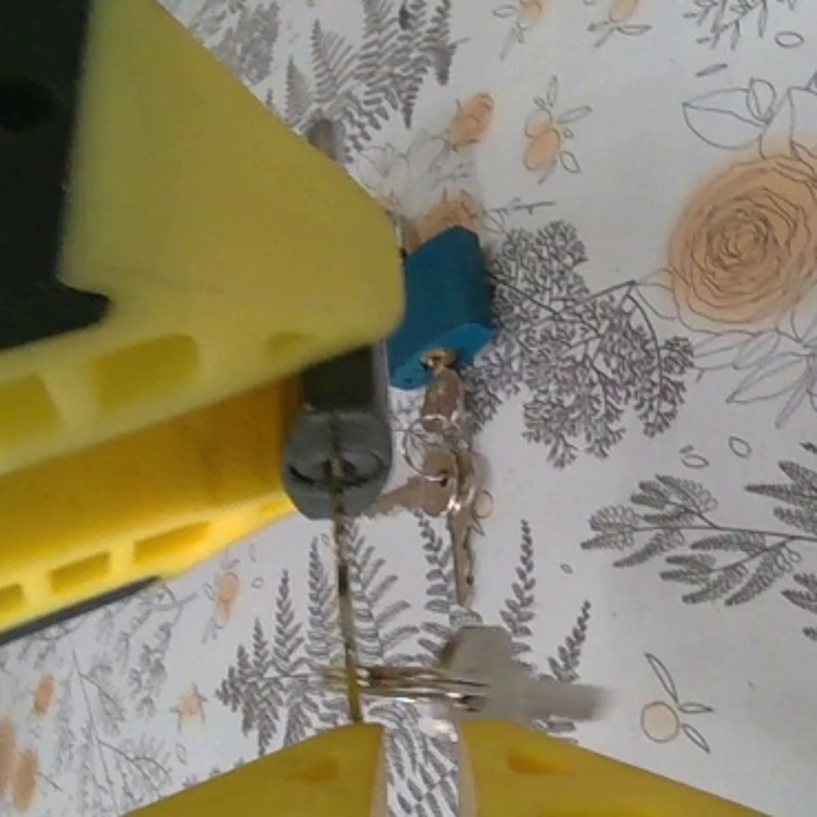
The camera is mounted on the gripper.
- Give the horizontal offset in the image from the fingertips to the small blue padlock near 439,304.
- Right 0.8 cm.
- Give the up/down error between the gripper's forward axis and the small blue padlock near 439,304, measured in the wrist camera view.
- Up 0.3 cm.
